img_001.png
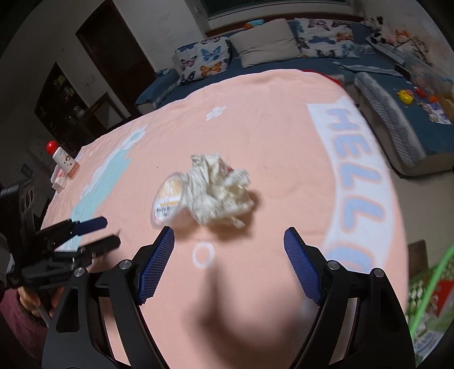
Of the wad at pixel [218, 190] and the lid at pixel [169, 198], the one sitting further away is the lid.
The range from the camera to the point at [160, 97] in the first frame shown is 54.4 inches.
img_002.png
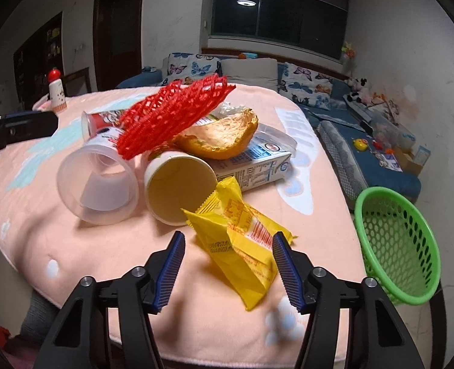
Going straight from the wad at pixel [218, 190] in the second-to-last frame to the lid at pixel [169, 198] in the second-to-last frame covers 2.5 inches.
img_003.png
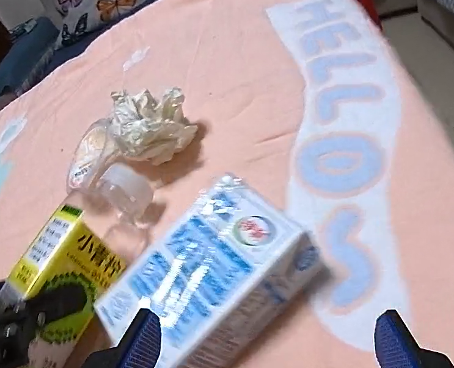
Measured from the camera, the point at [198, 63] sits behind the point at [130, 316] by 8.1 inches.
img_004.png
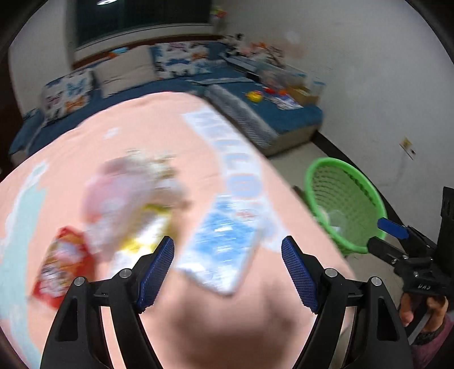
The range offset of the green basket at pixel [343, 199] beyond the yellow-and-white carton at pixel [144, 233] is 12.0 inches.
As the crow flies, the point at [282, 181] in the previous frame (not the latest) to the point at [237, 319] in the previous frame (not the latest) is 4.1 inches.
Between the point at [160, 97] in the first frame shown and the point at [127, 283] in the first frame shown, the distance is 65.9 inches.
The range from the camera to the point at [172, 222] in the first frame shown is 6.7 inches.
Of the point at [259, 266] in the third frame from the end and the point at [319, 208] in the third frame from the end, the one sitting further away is the point at [319, 208] in the third frame from the end.
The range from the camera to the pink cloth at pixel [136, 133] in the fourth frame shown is 13.1 inches.
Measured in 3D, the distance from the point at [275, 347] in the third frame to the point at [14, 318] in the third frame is 5.3 inches.
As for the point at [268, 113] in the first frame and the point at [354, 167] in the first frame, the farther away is the point at [268, 113] in the first frame.
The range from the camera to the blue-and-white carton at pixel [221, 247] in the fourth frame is 6.9 inches.
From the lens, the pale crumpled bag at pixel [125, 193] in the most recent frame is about 5.6 inches away.
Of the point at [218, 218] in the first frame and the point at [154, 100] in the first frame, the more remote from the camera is the point at [154, 100] in the first frame.
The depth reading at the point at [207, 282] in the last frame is 6.0 inches.
